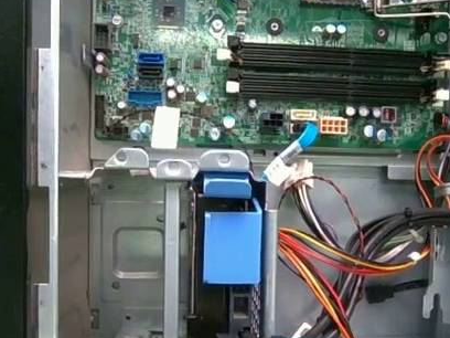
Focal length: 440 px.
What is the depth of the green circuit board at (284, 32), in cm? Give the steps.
Actual size ~ 24.3 cm
Edge pixels: (95, 32), (448, 32)
Size in the image = 448 - 95 = 353 px
Distance = focal length * actual size / size in the image = 440 * 24.3 / 353 = 30.3 cm
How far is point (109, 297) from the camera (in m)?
0.31
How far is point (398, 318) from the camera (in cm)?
32.8
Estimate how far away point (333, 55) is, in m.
0.30
